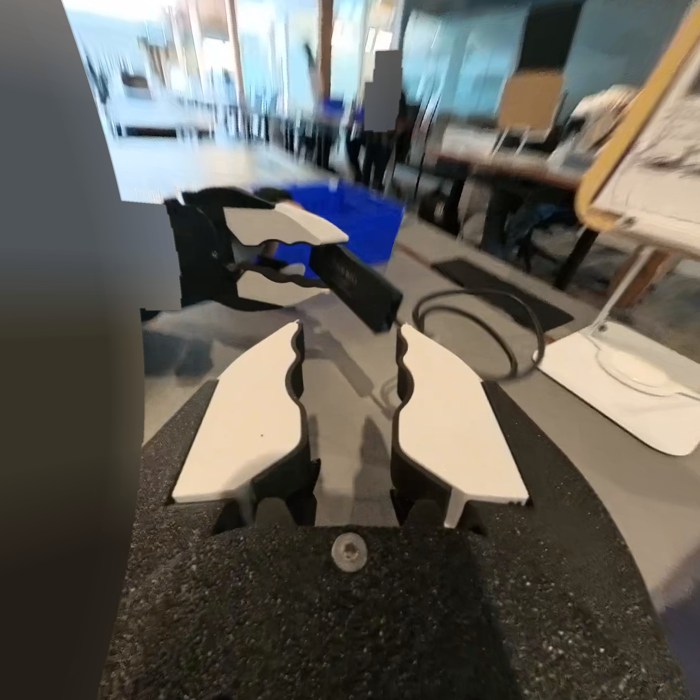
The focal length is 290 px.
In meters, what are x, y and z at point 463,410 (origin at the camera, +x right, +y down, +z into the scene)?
(0.031, 0.017, 0.081)

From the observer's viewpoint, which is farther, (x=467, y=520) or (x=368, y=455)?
(x=368, y=455)

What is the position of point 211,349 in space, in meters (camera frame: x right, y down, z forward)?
(-0.164, -0.001, 0.348)

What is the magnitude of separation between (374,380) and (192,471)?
0.902 feet

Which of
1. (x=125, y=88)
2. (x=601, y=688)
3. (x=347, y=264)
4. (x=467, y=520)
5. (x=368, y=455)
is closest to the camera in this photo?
(x=601, y=688)

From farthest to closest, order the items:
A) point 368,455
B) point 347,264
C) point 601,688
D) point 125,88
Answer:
point 125,88 → point 368,455 → point 347,264 → point 601,688

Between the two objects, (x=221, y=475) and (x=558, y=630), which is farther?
(x=221, y=475)

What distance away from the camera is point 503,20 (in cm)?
338.8

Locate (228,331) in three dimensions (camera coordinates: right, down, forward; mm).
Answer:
(-156, -24, 375)

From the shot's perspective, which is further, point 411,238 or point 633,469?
point 411,238

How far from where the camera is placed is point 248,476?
64mm

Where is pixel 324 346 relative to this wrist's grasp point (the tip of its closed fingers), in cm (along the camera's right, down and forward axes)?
(-3.2, 0.5, 22.8)

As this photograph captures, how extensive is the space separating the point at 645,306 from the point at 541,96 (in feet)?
5.149

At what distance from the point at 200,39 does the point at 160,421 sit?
22.152 feet

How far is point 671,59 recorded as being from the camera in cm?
30.0

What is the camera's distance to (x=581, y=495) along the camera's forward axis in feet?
0.199

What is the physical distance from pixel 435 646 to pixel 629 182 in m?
0.474

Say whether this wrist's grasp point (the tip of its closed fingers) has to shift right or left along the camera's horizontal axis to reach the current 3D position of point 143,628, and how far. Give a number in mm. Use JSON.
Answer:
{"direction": "left", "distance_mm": 28}

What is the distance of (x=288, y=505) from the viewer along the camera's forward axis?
22.6cm

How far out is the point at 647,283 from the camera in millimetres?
1872

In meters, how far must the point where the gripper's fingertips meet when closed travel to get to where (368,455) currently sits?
0.160

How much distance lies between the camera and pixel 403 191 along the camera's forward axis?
4.051 m

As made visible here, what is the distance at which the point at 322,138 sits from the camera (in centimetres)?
356.8

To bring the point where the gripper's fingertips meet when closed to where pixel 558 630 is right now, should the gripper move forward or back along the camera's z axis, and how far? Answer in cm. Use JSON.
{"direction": "back", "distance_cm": 10.2}

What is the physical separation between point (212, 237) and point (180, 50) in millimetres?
6541

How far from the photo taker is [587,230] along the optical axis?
163.2 centimetres

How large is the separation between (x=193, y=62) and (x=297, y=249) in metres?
6.389
